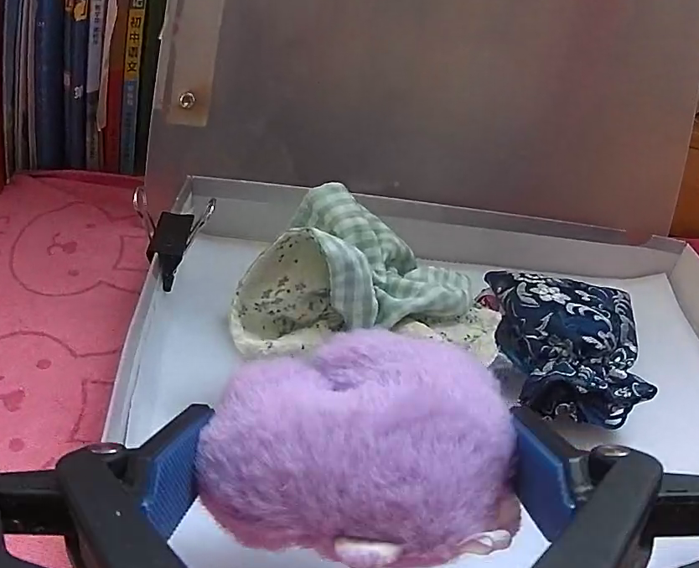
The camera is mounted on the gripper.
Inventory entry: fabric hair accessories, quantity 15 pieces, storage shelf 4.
Which of the two, the cloth scrunchies at pixel [354, 282] or pixel [410, 545], is further from the camera?
=> the cloth scrunchies at pixel [354, 282]
distance camera pixel [580, 98]
=> about 0.340 meters
How far does the camera sit from the purple scrunchie at pixel [358, 445]?
=> about 0.119 meters
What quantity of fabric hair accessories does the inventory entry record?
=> The inventory entry records a quantity of 15 pieces.
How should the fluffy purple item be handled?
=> It should be held gently, with light pressure, so that its soft pile is not crushed or pulled.
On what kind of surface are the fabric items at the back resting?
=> Inside a shallow white box
Give me the depth of pixel [218, 133].
=> about 0.318 meters
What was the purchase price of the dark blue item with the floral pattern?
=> The price cannot be determined from the photo.
